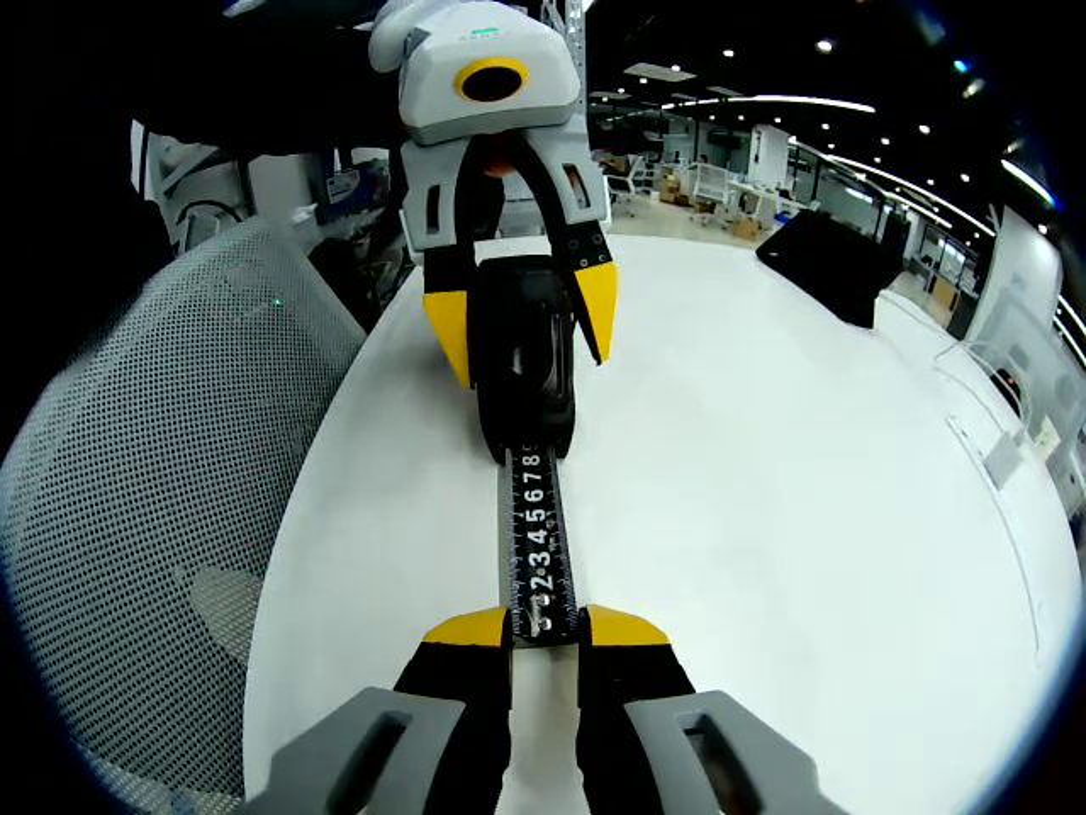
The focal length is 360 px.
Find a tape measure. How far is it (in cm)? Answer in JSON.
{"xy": [540, 576], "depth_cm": 12.5}
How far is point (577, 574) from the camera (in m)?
0.14
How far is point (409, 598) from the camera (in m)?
0.13
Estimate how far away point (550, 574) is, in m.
0.12
